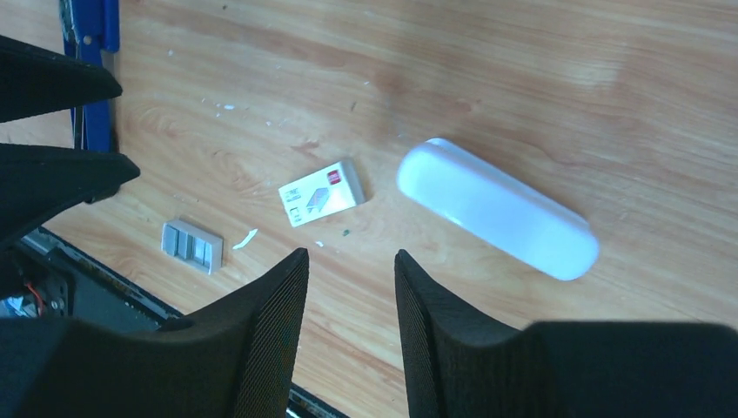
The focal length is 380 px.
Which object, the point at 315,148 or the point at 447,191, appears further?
the point at 315,148

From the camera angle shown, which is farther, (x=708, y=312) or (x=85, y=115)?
(x=85, y=115)

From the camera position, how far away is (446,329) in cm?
7.0

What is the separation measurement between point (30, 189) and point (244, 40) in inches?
7.54

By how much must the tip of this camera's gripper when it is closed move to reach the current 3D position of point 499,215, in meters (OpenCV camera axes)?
(0.071, -0.015, 0.032)

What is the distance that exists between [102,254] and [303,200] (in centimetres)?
28.6

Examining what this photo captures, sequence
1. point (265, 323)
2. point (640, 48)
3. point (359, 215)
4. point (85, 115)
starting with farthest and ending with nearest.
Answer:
point (85, 115) → point (359, 215) → point (640, 48) → point (265, 323)

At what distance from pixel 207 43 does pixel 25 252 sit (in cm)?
37.4

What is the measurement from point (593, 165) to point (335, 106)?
15.8 centimetres

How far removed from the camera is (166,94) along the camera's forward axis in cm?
30.9

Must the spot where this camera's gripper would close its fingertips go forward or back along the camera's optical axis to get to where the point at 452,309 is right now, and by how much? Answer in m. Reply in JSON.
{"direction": "back", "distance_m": 0.063}

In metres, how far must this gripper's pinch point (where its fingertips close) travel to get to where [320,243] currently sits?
0.135

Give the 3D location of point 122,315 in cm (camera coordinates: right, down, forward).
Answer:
(-26.8, 12.0, 40.8)

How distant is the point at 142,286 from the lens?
1.255 ft

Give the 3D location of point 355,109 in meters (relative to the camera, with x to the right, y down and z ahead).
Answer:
(-0.007, -0.064, 0.246)

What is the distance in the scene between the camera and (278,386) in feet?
0.313

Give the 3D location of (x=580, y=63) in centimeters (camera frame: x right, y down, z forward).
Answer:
(11.1, -7.4, 19.0)

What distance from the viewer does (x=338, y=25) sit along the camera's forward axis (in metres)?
0.237

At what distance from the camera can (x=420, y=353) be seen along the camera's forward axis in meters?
0.074

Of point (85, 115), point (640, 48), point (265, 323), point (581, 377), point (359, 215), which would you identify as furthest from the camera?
point (85, 115)

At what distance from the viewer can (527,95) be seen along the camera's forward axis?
20.4 centimetres

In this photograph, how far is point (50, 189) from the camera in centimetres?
11.9

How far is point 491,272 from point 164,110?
289 millimetres

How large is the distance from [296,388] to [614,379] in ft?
1.121

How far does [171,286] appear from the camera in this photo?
36.4cm

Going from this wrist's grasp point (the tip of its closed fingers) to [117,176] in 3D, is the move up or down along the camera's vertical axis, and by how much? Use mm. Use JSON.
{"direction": "up", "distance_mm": 30}
